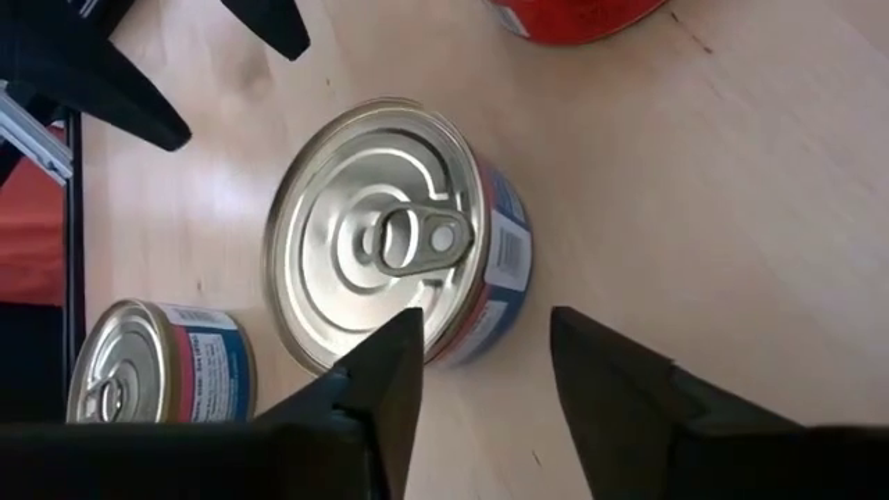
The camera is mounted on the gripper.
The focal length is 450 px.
### If this photo were mirrored left-to-right, would the silver lid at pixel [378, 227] then appear to the left of the red-labelled can at pixel [570, 32]?
A: yes
B: no
B

### Poking the silver lid so it drifts toward the gold-lidded can at pixel [164, 370]: left or right side, as the camera sees it?
A: right
B: left
A

### If the red-labelled can at pixel [570, 32] and the gold-lidded can at pixel [164, 370] are sorted by x with reverse=True, which ends up last, the gold-lidded can at pixel [164, 370] or the red-labelled can at pixel [570, 32]?
A: the gold-lidded can
B: the red-labelled can
A

### Were the photo printed and hung upside down on a wall, which of the red-labelled can at pixel [570, 32] or the gold-lidded can at pixel [164, 370] would be seen nearer the floor?
A: the gold-lidded can
B: the red-labelled can
B

